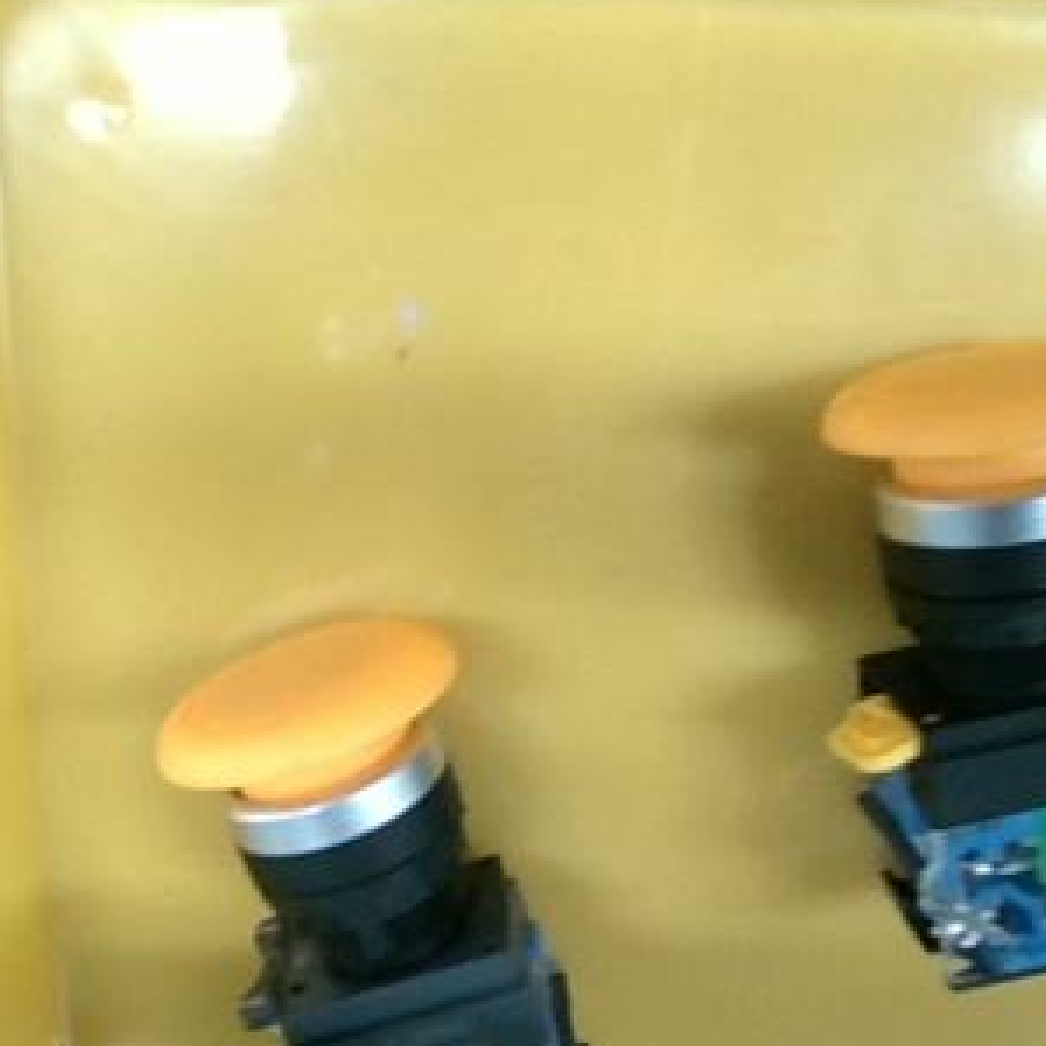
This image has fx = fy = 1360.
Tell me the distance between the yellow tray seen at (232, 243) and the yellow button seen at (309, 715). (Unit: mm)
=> Roughly 62 mm in a straight line.
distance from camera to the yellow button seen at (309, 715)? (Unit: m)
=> 0.162 m, roughly.
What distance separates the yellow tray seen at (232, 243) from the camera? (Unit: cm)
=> Around 17.2 cm.
